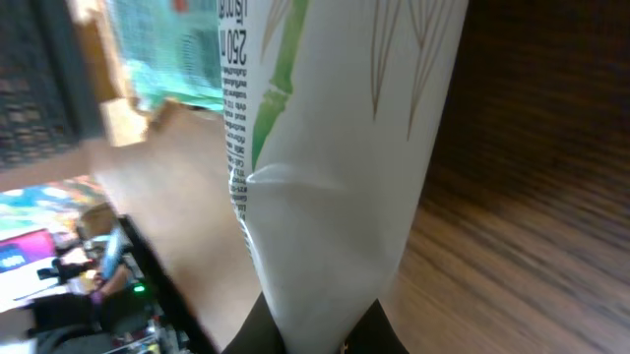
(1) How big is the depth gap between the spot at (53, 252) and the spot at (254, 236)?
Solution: 78.1 inches
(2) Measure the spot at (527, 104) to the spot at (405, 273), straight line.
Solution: 2.9 inches
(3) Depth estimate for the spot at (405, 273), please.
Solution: 4.8 inches
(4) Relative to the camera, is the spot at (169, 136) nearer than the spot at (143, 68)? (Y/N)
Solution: N
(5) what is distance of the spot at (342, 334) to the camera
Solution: 2.8 inches
